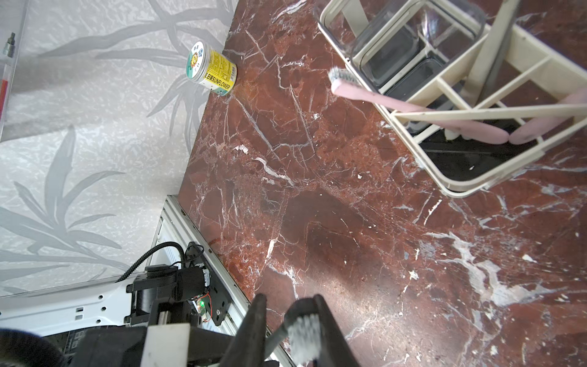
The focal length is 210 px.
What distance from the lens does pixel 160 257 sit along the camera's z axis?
0.652 m

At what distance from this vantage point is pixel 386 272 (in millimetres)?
258

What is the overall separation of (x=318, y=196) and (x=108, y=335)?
0.273 metres

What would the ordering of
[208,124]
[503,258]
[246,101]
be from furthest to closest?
[208,124], [246,101], [503,258]

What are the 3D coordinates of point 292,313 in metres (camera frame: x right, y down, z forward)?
(0.003, 0.052, 0.089)

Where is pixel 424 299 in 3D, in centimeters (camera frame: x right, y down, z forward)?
(15.6, 12.0, 23.2)

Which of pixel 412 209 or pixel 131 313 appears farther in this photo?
pixel 131 313

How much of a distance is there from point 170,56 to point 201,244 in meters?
0.458

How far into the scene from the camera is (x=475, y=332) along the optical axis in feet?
0.670

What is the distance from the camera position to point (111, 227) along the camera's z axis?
1.985ft

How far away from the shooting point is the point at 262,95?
17.19 inches

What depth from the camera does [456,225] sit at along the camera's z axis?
221 mm

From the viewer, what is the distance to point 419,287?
0.772ft

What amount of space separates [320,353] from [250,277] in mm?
364

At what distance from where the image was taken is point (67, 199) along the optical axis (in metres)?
0.513

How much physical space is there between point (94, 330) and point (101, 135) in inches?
22.73

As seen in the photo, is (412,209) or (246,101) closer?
(412,209)

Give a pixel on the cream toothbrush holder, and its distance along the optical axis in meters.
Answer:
(457, 186), 0.138 meters
